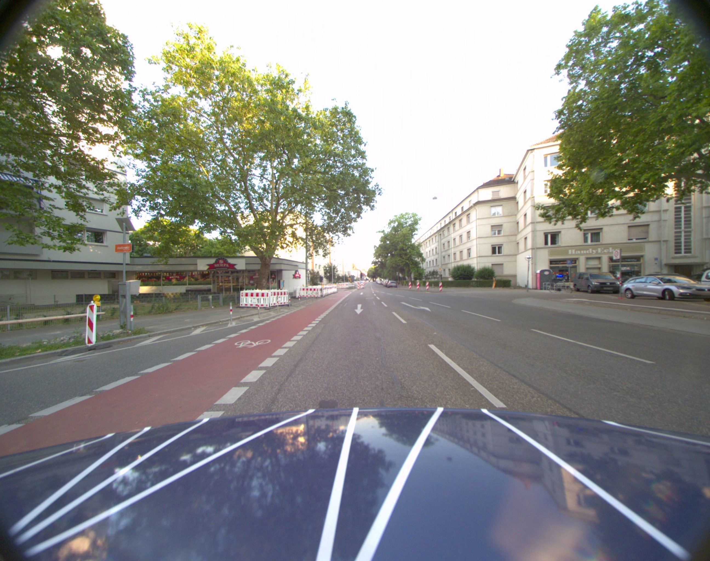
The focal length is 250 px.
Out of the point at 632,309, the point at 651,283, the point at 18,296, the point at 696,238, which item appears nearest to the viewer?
the point at 632,309

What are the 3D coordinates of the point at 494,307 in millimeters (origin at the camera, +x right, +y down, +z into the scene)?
(7704, 1350, 13911)

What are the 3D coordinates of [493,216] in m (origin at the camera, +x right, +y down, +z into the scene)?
(21.31, -10.31, 38.66)

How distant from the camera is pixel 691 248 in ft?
79.7

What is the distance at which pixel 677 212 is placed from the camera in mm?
26735

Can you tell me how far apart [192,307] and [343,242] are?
17538mm

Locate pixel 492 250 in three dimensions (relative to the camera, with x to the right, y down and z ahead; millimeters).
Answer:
(21203, -5092, 38932)

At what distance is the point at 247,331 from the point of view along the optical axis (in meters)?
9.15

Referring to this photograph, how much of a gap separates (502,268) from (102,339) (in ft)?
143

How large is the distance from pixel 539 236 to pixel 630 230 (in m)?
7.83

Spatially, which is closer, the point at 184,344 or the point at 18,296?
the point at 184,344

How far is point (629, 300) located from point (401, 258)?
40.9 meters

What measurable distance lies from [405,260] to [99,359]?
168 ft

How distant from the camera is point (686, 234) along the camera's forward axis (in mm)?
24698

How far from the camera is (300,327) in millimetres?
9494

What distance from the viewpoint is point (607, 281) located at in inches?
858

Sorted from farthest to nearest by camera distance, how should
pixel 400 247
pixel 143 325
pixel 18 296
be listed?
pixel 400 247 → pixel 18 296 → pixel 143 325

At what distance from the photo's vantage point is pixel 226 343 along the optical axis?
7.18 metres

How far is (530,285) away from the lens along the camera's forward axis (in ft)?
99.4

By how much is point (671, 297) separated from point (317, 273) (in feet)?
154

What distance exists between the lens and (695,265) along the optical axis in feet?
79.3

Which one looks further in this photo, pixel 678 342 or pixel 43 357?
pixel 678 342

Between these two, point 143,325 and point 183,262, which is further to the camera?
point 183,262
